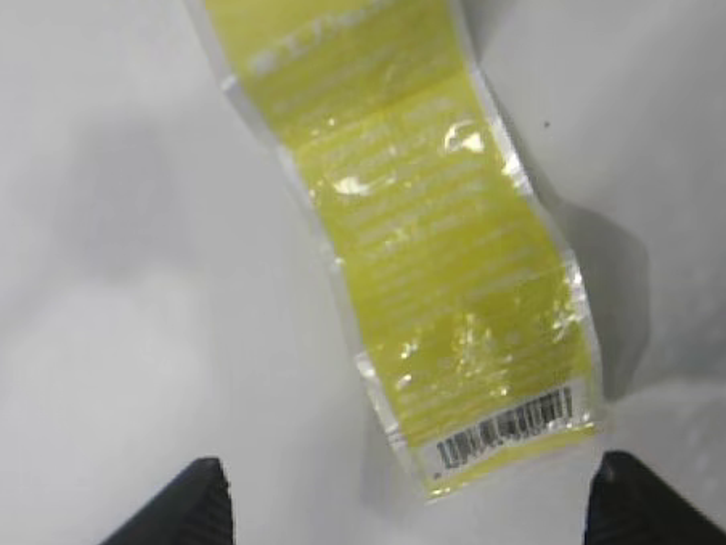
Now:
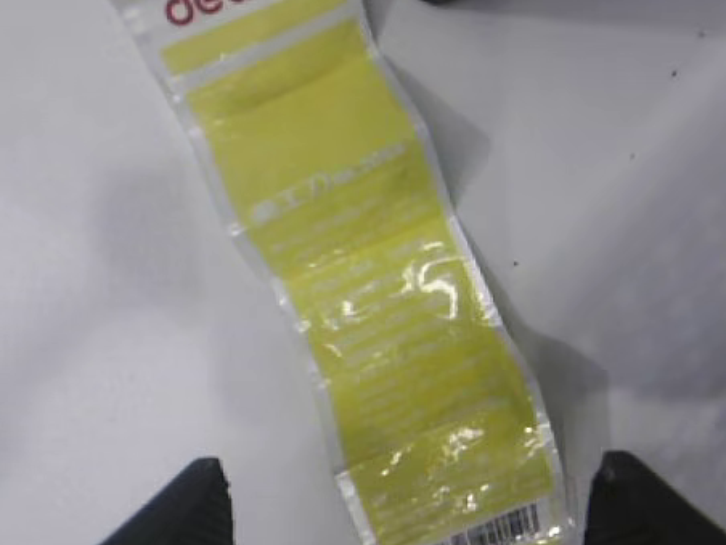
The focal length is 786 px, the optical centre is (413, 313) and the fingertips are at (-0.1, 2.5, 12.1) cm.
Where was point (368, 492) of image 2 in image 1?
[389, 375]
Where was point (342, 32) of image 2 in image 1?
out of view
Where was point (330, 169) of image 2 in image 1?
[336, 9]
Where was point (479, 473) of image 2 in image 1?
[508, 353]
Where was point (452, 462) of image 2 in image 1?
[478, 341]
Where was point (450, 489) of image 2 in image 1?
[477, 371]
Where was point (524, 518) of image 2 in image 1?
[556, 402]
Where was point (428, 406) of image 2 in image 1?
[452, 281]
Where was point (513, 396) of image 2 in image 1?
[545, 267]
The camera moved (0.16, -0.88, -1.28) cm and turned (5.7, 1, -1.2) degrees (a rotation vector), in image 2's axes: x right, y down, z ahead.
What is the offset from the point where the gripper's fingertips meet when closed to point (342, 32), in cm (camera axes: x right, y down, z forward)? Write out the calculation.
Same point in image 1: out of view, so can't triangulate
Depth by eye ≈ 14.2 cm
Right of the camera = (x - centre x) · depth / focal length = (342 - 413) · 14.2 / 786 = -1.3 cm
Down from the camera = (y - centre y) · depth / focal length = (32 - 313) · 14.2 / 786 = -5.1 cm
From the fingertips = (right, down, depth) - fingertips = (-1.3, -5.1, 14.2) - (-0.1, 2.5, 12.1) = (-1.2, -7.6, 2.1) cm
Would the fingertips close on that exact spot? no
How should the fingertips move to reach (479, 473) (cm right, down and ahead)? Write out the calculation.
Same point in image 1: (508, 353)
Lens distortion: small
Corrected for the turn = (508, 353) rotated by (-5.7, -1, 1.2) degrees = (493, 434)
Parallax in y = 434 - 473 = -39 px
Pixels from centre = 434 - 313 = 121 px
Depth = (focal length · move down - pixels from centre · move ahead) / parallax = (786 · (-0.88) - 121 · (-1.28)) / (-39) = (-691.68 - (-154.88)) / (-39) = -536.8 / (-39) = 13.8 cm
Right of the camera = (x - centre x) · depth / focal length = (479 - 413) · 13.8 / 786 = 1.2 cm
Down from the camera = (y - centre y) · depth / focal length = (473 - 313) · 13.8 / 786 = 2.8 cm
From the fingertips = (right, down, depth) - fingertips = (1.2, 2.8, 13.8) - (-0.1, 2.5, 12.1) = (1.3, 0.3, 1.7) cm
Would the fingertips close on that exact spot? maybe
